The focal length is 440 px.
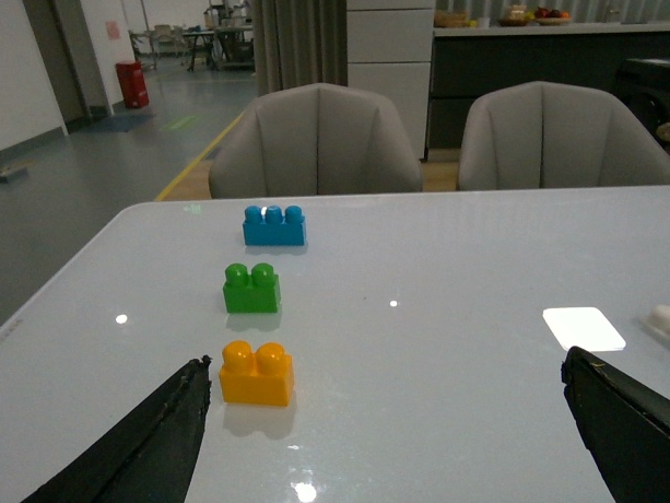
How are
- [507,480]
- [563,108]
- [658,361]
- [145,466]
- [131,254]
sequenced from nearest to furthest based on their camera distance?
[145,466] < [507,480] < [658,361] < [131,254] < [563,108]

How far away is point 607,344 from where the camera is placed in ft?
1.562

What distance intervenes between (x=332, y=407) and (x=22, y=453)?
0.927ft

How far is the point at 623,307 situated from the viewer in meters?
0.534

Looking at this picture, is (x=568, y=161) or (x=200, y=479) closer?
(x=200, y=479)

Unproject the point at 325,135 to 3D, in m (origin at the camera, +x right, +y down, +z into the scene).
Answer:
(-0.024, -0.286, 1.078)

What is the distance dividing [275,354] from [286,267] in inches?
10.31

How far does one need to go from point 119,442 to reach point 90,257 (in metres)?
0.727

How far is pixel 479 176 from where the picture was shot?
99.4cm

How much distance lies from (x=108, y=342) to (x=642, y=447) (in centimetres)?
55.0

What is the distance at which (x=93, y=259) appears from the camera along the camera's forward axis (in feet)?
2.295

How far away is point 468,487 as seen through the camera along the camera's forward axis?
0.342m

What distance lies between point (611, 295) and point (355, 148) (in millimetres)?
658

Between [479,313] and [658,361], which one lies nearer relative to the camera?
[658,361]

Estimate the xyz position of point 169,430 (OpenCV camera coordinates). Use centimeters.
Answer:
(-3.1, 3.4, 8.2)

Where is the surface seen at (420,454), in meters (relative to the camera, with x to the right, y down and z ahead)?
(0.073, 0.174, 0.370)

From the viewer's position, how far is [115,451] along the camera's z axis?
7.1 cm

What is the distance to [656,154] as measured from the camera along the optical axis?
0.996 meters

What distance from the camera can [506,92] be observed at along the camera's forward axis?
1055 millimetres

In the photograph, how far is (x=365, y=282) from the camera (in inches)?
24.07

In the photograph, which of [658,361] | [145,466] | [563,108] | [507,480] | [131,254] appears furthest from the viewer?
[563,108]

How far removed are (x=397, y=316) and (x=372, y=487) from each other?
0.229 metres

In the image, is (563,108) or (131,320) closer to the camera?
(131,320)
